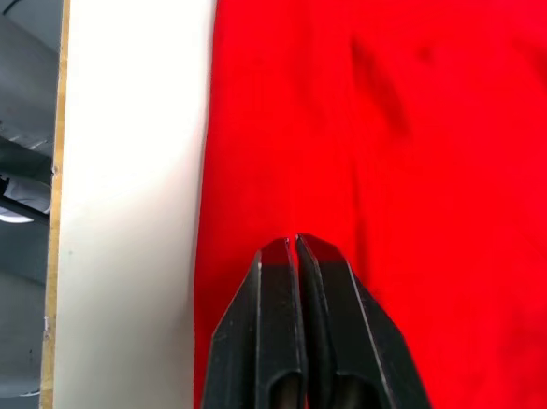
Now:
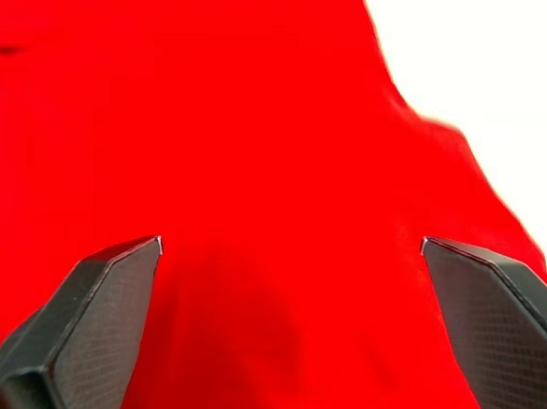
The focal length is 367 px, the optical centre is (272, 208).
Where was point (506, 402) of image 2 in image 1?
on the gripper
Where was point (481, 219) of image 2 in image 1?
out of view
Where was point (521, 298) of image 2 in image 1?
on the gripper
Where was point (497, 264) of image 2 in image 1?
on the gripper
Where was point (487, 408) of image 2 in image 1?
on the gripper
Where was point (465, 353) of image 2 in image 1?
on the gripper
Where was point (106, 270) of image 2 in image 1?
on the gripper
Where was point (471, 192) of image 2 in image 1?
out of view
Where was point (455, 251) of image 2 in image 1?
on the gripper
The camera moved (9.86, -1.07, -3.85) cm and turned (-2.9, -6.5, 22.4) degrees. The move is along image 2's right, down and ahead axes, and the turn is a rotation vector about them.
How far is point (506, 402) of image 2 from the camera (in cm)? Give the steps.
In image 1: it moves with the camera, so can't triangulate
Estimated depth ≈ 6.6 cm
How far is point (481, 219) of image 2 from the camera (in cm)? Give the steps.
In image 1: out of view, so can't triangulate
Estimated depth ≈ 16.6 cm
